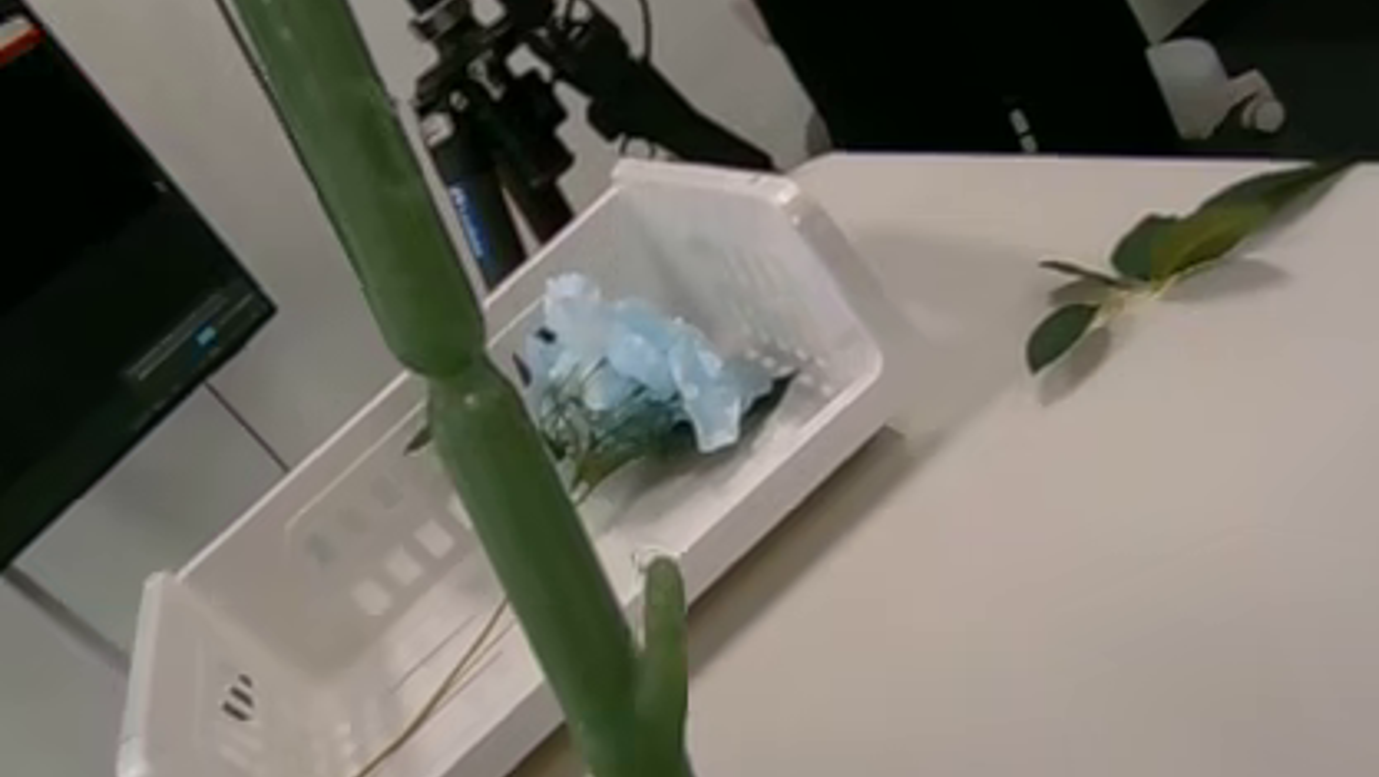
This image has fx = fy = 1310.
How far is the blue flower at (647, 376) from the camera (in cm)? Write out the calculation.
Physical span ≈ 9.6 cm
Endpoints: (598, 483), (675, 319)
Span in pixels = √((675 − 598)² + (483 − 319)²) = 181 px
Distance from the camera = focal length × physical span ÷ span in pixels = 1310 × 9.6 ÷ 181 = 69.5 cm
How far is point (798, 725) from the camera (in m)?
0.475
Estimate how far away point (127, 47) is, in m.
1.899
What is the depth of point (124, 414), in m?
1.916
